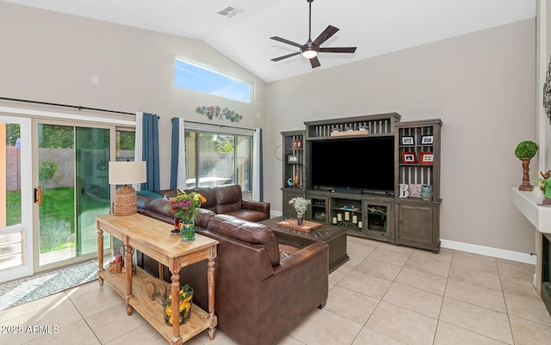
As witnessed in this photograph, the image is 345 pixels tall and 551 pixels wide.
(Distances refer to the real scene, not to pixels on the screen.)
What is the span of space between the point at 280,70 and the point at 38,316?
572 centimetres

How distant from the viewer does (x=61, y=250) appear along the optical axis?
3.67 metres

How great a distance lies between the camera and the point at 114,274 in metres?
2.97

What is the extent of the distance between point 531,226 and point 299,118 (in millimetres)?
4529

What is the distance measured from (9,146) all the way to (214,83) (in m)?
3.56

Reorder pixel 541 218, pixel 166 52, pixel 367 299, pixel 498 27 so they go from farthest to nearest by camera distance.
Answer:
1. pixel 166 52
2. pixel 498 27
3. pixel 367 299
4. pixel 541 218

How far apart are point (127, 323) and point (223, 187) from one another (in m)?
3.06

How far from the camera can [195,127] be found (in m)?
5.28

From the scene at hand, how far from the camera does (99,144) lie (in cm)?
396

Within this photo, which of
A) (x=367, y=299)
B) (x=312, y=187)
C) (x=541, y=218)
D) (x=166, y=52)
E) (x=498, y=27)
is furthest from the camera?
(x=312, y=187)

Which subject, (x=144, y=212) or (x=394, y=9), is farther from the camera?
(x=394, y=9)

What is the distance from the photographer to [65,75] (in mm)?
3568

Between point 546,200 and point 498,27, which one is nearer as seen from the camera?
point 546,200

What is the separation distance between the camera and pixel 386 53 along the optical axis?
16.0 ft

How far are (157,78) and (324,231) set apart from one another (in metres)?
3.89

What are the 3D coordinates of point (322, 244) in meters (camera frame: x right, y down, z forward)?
(0.48, 0.74, 2.62)

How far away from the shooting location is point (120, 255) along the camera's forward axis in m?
3.12

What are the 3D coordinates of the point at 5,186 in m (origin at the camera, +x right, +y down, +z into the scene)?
(-3.37, 0.17, 3.22)

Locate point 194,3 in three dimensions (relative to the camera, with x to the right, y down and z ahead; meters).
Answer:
(-1.18, -2.45, 3.74)

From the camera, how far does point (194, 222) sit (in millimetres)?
2354

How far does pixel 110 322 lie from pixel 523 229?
5377 millimetres

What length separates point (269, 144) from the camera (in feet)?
22.4
